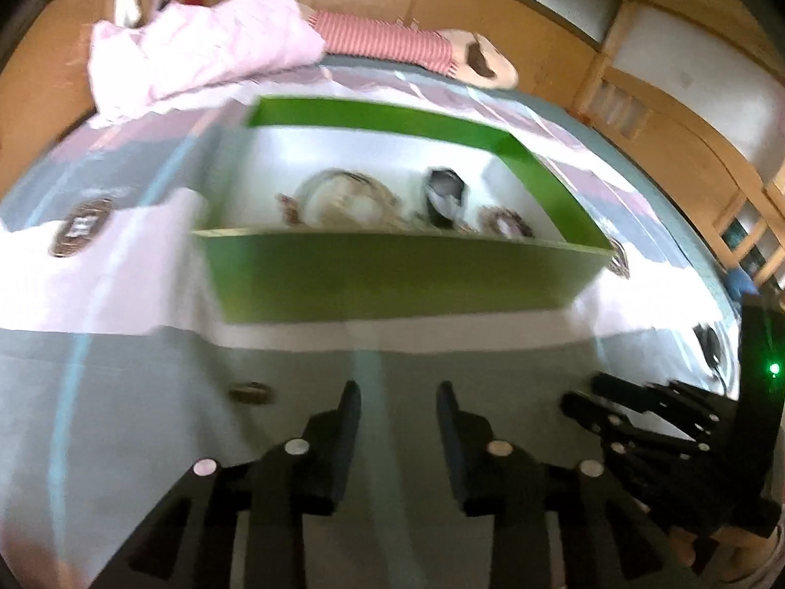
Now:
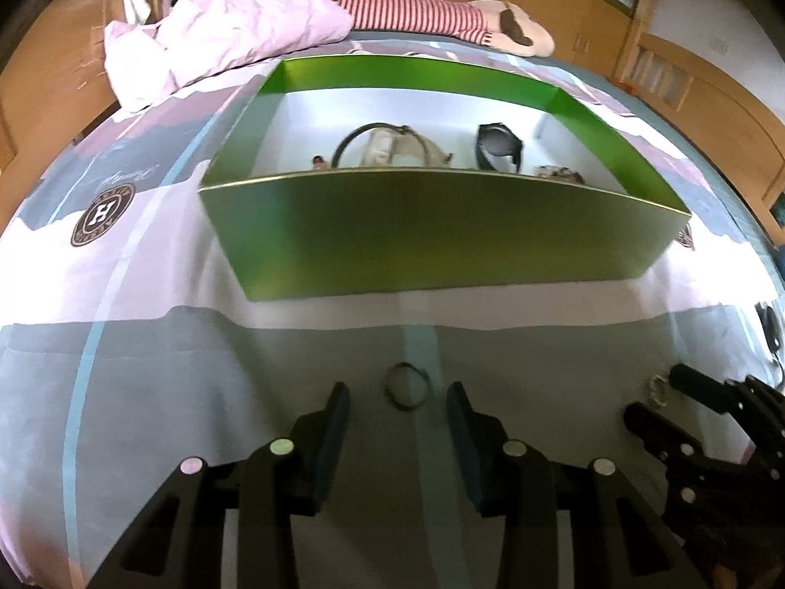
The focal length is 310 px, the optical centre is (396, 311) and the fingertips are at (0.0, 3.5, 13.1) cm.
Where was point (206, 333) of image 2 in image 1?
[187, 351]
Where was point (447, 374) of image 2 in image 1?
[390, 391]
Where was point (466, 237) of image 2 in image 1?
[408, 280]
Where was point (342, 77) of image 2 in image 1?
[312, 118]
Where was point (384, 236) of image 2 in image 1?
[341, 279]
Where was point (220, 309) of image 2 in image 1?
[199, 330]
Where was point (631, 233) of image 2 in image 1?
[556, 272]
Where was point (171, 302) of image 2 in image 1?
[155, 321]
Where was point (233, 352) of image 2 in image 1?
[212, 368]
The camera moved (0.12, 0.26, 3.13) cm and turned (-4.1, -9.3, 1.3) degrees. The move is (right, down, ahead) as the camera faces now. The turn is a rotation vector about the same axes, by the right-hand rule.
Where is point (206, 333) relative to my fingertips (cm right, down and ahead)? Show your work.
Same point in image 1: (187, 351)
Lens distortion: too large to triangulate
Estimated depth ≈ 12.4 cm
Right of the camera ≈ -8.8 cm
Down from the camera ≈ 1.0 cm
Offset = (right, down, depth) − fingertips = (-8.8, 1.0, 12.4) − (0.0, 3.5, 13.1) = (-8.8, -2.5, -0.7) cm
Between the fingers? no
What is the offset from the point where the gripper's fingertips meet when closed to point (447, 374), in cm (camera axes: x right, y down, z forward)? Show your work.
Same point in image 1: (390, 391)
Lens distortion: small
Corrected for the turn = (390, 391) rotated by (4.1, 9.3, -1.3) degrees = (442, 368)
Shift in y = 368 − 374 = -6 px, too small to triangulate
Estimated depth ≈ 13.6 cm
Right of the camera = (x − centre x) × depth / focal length = (447 − 396) × 13.6 / 310 = 2.2 cm
Down from the camera = (y − centre y) × depth / focal length = (374 − 311) × 13.6 / 310 = 2.8 cm
Offset = (right, down, depth) − fingertips = (2.2, 2.8, 13.6) − (0.0, 3.5, 13.1) = (2.2, -0.7, 0.5) cm
Between the fingers? maybe
